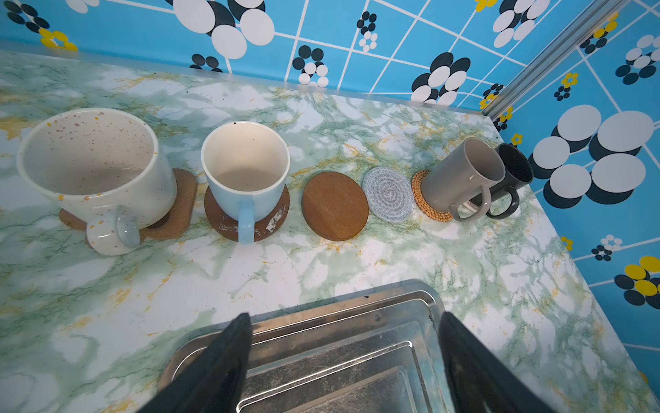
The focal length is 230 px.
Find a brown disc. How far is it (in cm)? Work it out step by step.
Pixel: (335, 205)
Edge pixels: (335, 172), (335, 240)
Span in pixels = 240 - 172 = 68 px
True span: about 10.9 cm
Distance = focal length * true span / span in pixels = 230 * 10.9 / 68 = 36.9 cm
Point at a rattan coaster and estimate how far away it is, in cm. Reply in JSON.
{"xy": [443, 217], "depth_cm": 43.6}
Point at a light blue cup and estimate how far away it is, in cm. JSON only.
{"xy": [246, 159], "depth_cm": 27.9}
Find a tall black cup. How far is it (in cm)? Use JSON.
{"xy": [519, 177], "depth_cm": 43.7}
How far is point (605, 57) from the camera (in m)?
0.505
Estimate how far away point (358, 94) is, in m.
0.535
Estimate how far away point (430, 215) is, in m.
0.428
